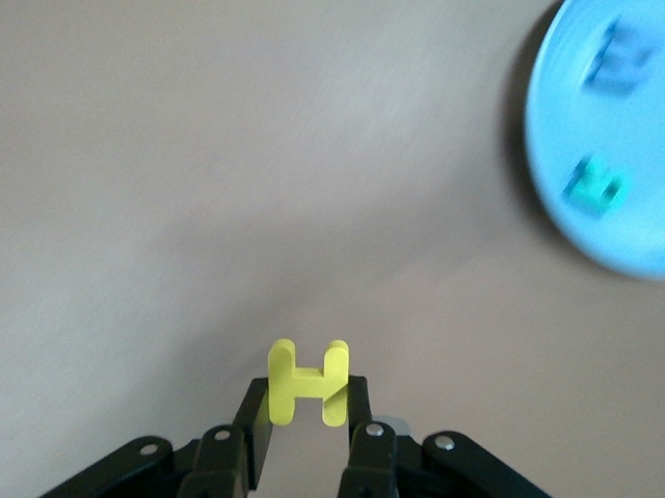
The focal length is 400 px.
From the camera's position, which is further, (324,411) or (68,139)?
(68,139)

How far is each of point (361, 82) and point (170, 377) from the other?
22.5cm

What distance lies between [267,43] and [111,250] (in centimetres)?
15.9

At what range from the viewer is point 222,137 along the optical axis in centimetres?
24.3

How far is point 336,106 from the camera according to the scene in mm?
243

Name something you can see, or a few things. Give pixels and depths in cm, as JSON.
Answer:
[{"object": "plate", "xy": [636, 135], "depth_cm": 24.8}]

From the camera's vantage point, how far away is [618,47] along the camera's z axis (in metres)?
0.235

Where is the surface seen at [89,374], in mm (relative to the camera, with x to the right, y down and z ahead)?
(-162, 82, 264)

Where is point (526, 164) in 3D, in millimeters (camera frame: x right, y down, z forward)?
(121, -55, 252)

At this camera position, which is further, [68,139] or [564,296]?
[564,296]

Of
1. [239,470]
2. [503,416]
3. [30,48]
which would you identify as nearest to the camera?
[239,470]

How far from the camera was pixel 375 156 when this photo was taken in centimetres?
24.8

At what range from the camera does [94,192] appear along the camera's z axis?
0.804 ft

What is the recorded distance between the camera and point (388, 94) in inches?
9.56

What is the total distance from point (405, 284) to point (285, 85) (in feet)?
0.475

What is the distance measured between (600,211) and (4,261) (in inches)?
14.76

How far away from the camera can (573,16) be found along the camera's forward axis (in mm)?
226

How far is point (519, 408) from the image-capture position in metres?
0.280
